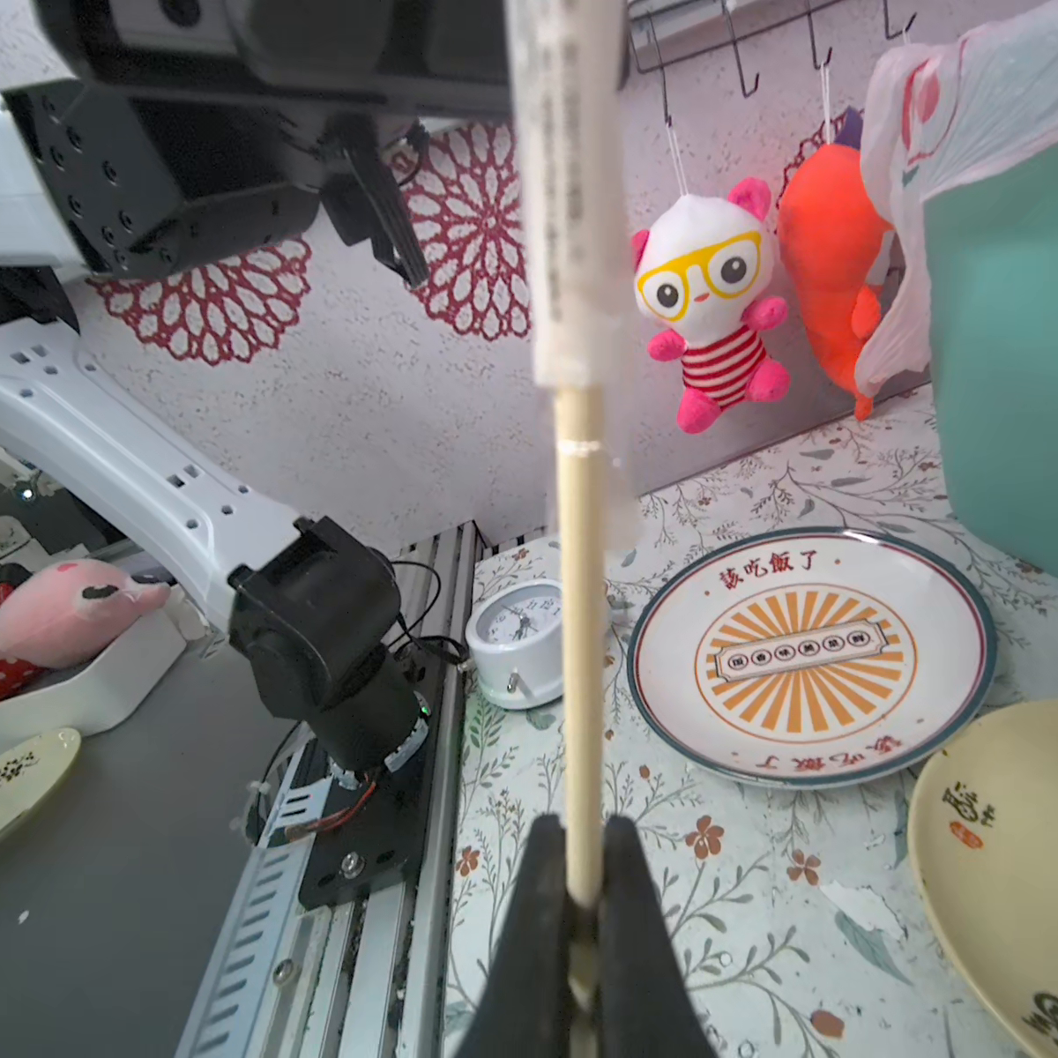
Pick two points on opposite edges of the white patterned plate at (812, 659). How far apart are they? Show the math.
Real size: about 19.5 cm
Edges: (629, 657), (994, 657)
Size in the image = 994 - 629 = 365 px
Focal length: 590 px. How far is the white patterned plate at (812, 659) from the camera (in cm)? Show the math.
Distance from the camera = focal length * real size / size in the image = 590 * 19.5 / 365 = 31.5 cm
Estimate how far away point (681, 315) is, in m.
0.54
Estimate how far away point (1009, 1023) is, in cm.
18.5
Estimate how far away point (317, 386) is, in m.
0.62
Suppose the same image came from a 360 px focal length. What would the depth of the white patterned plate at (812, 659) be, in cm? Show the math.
Distance from the camera = focal length * real size / size in the image = 360 * 19.5 / 365 = 19.2 cm
